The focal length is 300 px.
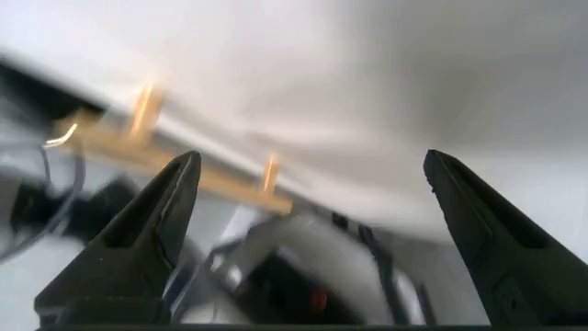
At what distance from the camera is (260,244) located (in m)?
0.713

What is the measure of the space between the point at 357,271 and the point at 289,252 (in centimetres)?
15.4

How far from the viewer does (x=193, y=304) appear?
456 millimetres

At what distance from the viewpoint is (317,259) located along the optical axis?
63.2cm

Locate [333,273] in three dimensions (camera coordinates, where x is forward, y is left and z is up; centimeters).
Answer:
(60.9, -8.4, -21.9)

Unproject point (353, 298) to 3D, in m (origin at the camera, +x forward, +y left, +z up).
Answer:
(0.573, -0.116, -0.254)

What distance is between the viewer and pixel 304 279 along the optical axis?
63.3 centimetres

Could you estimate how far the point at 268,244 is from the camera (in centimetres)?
70.0

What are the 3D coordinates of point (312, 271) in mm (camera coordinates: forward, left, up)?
(629, -42, -222)

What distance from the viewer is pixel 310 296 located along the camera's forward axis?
2.013ft

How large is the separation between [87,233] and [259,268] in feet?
1.149

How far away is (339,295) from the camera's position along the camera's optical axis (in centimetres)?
58.9

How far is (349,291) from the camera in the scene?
1.914ft

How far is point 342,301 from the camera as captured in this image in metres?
0.583
